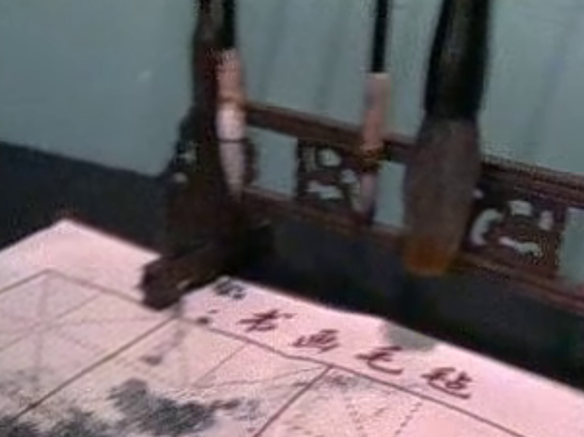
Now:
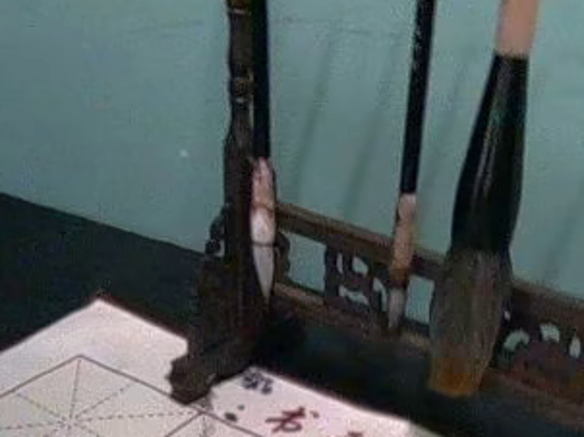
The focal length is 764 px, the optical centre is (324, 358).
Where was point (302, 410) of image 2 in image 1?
[275, 312]
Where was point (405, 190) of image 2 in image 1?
[374, 69]
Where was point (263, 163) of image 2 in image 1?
[231, 54]
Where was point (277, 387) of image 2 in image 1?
[249, 293]
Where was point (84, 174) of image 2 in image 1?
[42, 105]
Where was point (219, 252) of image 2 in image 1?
[188, 153]
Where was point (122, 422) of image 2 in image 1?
[93, 327]
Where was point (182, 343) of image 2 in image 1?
[152, 256]
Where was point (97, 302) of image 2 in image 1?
[62, 223]
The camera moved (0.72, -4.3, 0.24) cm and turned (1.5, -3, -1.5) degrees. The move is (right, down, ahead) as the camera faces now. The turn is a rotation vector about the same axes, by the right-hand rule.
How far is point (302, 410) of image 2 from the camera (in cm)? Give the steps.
Match in image 1: (275, 312)
Lens distortion: small
Without the rotation = (275, 312) rotated by (-1.5, 3, 1.5) degrees = (316, 331)
Parallax in y = 331 − 410 = -79 px
Pixels from centre = 331 − 358 = -27 px
Depth = (focal length × move down − pixels from centre × move ahead) / parallax = (764 × (-4.3) − (-27) × 0.24) / (-79) = (-3285.2 − (-6.48)) / (-79) = -3278.72 / (-79) = 41.5 cm
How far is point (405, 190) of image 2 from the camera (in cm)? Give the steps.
Match in image 1: (374, 69)
Lens distortion: small
Without the rotation = (374, 69) rotated by (-1.5, 3, 1.5) degrees = (421, 92)
Parallax in y = 92 − 190 = -98 px
Pixels from centre = 92 − 358 = -266 px
Depth = (focal length × move down − pixels from centre × move ahead) / parallax = (764 × (-4.3) − (-266) × 0.24) / (-98) = (-3285.2 − (-63.84)) / (-98) = -3221.36 / (-98) = 32.9 cm
